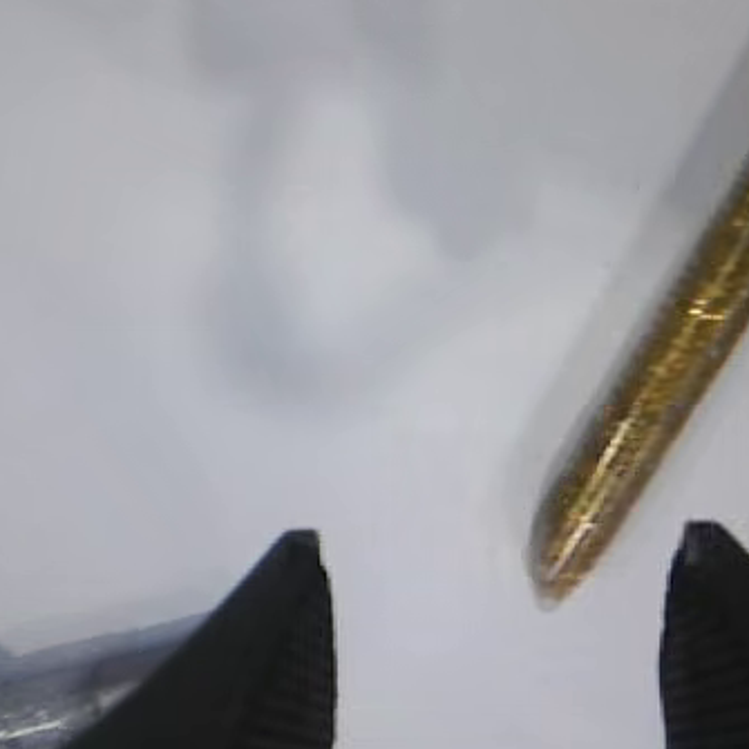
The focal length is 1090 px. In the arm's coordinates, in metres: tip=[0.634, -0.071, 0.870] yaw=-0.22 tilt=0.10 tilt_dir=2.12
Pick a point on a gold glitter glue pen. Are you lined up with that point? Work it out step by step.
Gold glitter glue pen: pixel (747, 244)
Going straight down, the gripper lands at: (510, 325)
Error right in the image ≈ 0.038 m
Error up in the image ≈ 0.018 m
Image right, in the arm's axes = (cos(yaw), sin(yaw)) = (cos(-0.22), sin(-0.22)) = (0.976, -0.218)
Image up, in the arm's axes = (-sin(yaw), cos(yaw)) = (0.218, 0.976)
Move = error right · image right + error up · image up = 0.038 · (0.976, -0.218) + 0.018 · (0.218, 0.976) = (0.041, 0.009) m
Goal = tip + move = (0.634, -0.071) + (0.041, 0.009) = (0.675, -0.062) m
Distance to move = √(0.041² + 0.009²) = 0.042 m
Lined up (within 0.02 m)? 0.042 ≥ 0.02, so no
